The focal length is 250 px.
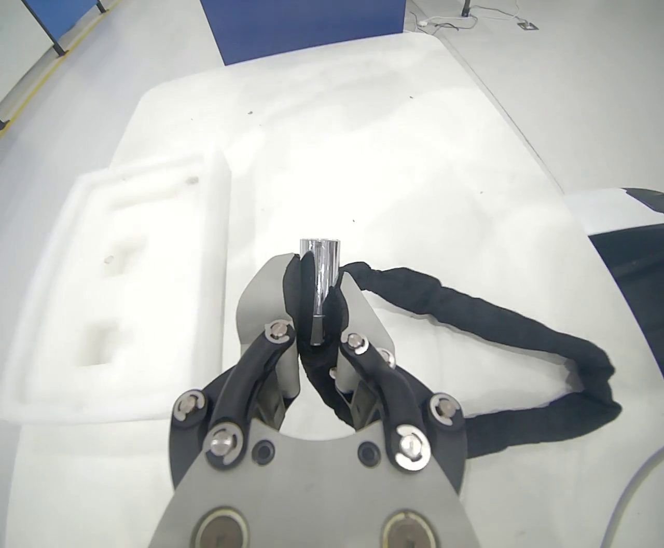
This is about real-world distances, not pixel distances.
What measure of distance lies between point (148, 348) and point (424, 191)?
315 mm

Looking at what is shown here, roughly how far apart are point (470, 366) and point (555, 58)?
92.05 inches

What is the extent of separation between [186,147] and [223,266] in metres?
0.240

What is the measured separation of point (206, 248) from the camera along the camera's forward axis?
240mm

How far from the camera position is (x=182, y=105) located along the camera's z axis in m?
0.430

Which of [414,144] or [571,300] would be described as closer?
[571,300]

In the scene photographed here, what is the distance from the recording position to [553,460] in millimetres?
159

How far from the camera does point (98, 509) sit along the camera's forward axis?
174mm

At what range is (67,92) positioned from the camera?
1891mm

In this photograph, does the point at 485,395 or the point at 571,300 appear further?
the point at 571,300

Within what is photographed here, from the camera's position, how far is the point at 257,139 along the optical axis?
1.162 feet

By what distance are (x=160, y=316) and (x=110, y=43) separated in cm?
368.0

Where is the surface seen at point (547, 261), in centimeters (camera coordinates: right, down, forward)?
(21.9, -1.4, 22.6)

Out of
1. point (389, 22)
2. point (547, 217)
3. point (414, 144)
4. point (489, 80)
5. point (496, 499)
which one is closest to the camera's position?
point (496, 499)

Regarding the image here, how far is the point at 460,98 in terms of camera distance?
1.134 ft

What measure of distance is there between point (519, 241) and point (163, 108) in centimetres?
58.9

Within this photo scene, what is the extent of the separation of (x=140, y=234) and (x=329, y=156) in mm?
241

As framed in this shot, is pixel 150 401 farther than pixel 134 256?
No

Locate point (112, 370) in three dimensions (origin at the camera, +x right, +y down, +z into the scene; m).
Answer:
(-0.171, 0.077, 0.197)

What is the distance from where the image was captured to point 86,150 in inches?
57.77

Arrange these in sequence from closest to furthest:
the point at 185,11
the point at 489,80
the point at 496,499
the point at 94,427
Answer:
the point at 496,499 → the point at 94,427 → the point at 489,80 → the point at 185,11

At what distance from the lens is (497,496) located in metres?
0.155

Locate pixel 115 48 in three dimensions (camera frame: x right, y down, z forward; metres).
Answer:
(-1.953, -2.203, 2.136)
